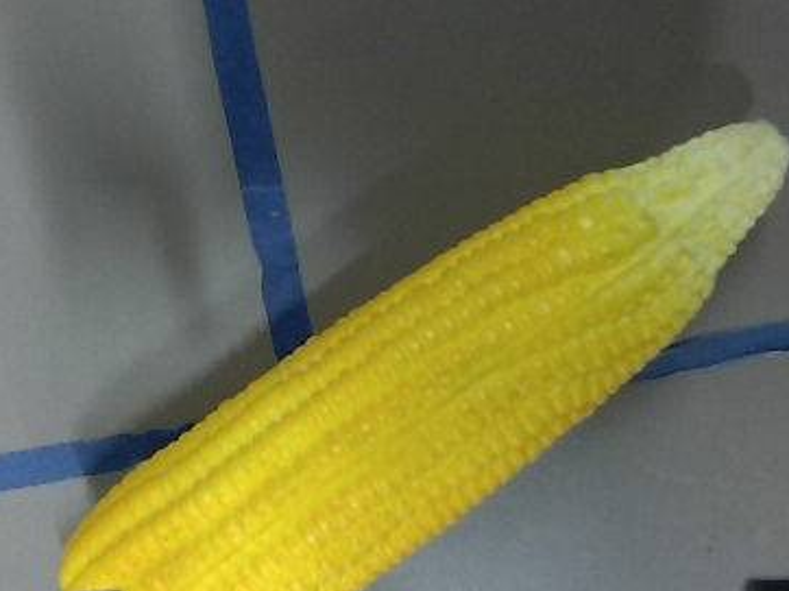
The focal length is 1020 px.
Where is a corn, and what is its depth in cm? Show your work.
Position in the image: (408, 411)
Edges: (376, 300), (508, 479)
Size in pixels = √((508 - 376)² + (479 - 300)²) = 222 px
True size ≈ 4.7 cm
Distance from the camera = focal length · true size / size in pixels = 1020 · 4.7 / 222 = 21.6 cm
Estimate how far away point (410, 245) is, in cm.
25.1
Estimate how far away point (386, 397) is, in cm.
21.0
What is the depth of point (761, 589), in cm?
13.7
